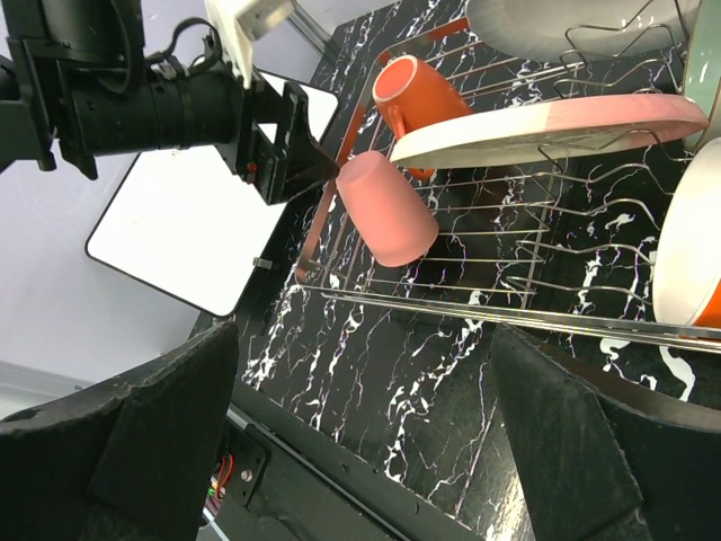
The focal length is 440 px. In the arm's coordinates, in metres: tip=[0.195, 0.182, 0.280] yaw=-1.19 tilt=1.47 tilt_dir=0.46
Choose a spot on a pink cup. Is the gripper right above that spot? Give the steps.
Pink cup: at (391, 216)
Going straight down, the gripper lands at: (597, 450)
Offset right in the picture ≈ -0.105 m
Offset up in the picture ≈ 0.217 m
Picture right, in the arm's axes = (cos(yaw), sin(yaw)) = (cos(-1.19), sin(-1.19)) = (0.372, -0.928)
Picture up, in the arm's axes = (-sin(yaw), cos(yaw)) = (0.928, 0.372)
Move = offset right × picture right + offset up × picture up = -0.105 × (0.372, -0.928) + 0.217 × (0.928, 0.372) = (0.162, 0.178) m
Goal = tip + move = (0.195, 0.182) + (0.162, 0.178) = (0.357, 0.360) m
Distance to move = √(0.162² + 0.178²) = 0.241 m
Lined up (within 0.02 m)? 0.241 ≥ 0.02, so no
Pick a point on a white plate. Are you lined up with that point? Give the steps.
White plate: at (526, 28)
Going straight down, the gripper lands at: (597, 450)
Offset right in the picture ≈ 0.066 m, after correcting for the viewing angle (in raw pixels, the point is left of the landing spot)
Offset up in the picture ≈ 0.318 m
Picture right, in the arm's axes = (cos(yaw), sin(yaw)) = (cos(-1.19), sin(-1.19)) = (0.372, -0.928)
Picture up, in the arm's axes = (-sin(yaw), cos(yaw)) = (0.928, 0.372)
Move = offset right × picture right + offset up × picture up = 0.066 × (0.372, -0.928) + 0.318 × (0.928, 0.372) = (0.320, 0.057) m
Goal = tip + move = (0.195, 0.182) + (0.320, 0.057) = (0.515, 0.239) m
Distance to move = √(0.320² + 0.057²) = 0.325 m
Lined up (within 0.02 m)? 0.325 ≥ 0.02, so no
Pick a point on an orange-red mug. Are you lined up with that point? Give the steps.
Orange-red mug: at (414, 96)
Going straight down, the gripper lands at: (597, 450)
Offset right in the picture ≈ -0.048 m
Offset up in the picture ≈ 0.323 m
Picture right, in the arm's axes = (cos(yaw), sin(yaw)) = (cos(-1.19), sin(-1.19)) = (0.372, -0.928)
Picture up, in the arm's axes = (-sin(yaw), cos(yaw)) = (0.928, 0.372)
Move = offset right × picture right + offset up × picture up = -0.048 × (0.372, -0.928) + 0.323 × (0.928, 0.372) = (0.282, 0.165) m
Goal = tip + move = (0.195, 0.182) + (0.282, 0.165) = (0.477, 0.347) m
Distance to move = √(0.282² + 0.165²) = 0.327 m
Lined up (within 0.02 m)? 0.327 ≥ 0.02, so no
